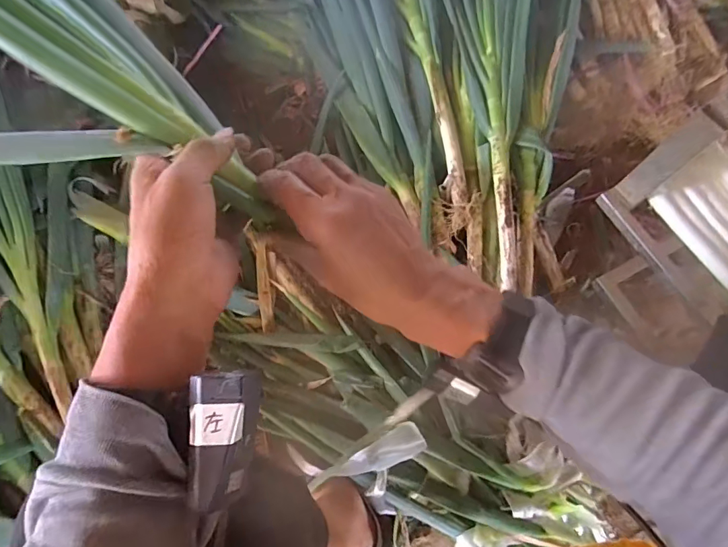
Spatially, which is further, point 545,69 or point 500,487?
point 545,69

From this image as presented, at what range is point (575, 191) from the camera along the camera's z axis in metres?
0.956

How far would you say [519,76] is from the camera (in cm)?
80.7

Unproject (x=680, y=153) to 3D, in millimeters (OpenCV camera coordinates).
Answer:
(417, -158, 584)

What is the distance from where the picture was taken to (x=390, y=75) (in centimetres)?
85.6

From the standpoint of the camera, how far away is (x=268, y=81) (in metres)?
1.006

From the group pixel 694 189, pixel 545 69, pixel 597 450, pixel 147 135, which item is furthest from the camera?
pixel 545 69

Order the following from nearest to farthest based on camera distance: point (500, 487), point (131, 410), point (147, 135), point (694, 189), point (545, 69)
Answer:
point (131, 410), point (147, 135), point (500, 487), point (694, 189), point (545, 69)

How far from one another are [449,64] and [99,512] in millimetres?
864

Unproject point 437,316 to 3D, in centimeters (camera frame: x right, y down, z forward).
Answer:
(4.9, 2.9, 29.3)

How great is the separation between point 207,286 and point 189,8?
0.969 meters

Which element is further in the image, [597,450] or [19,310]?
[19,310]

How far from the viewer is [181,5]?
38.23 inches

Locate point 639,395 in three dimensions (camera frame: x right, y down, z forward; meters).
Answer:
(0.162, 0.072, 0.260)

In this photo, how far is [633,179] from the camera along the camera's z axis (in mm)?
668

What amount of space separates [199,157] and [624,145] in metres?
1.044

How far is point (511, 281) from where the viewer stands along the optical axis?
0.786m

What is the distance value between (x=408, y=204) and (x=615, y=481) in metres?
0.650

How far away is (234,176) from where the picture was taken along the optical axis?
1.070ft

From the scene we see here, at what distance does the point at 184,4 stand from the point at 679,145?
3.263 ft

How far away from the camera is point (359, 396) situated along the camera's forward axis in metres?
0.690

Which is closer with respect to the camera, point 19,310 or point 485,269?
point 19,310

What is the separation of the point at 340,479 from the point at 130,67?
0.546 meters
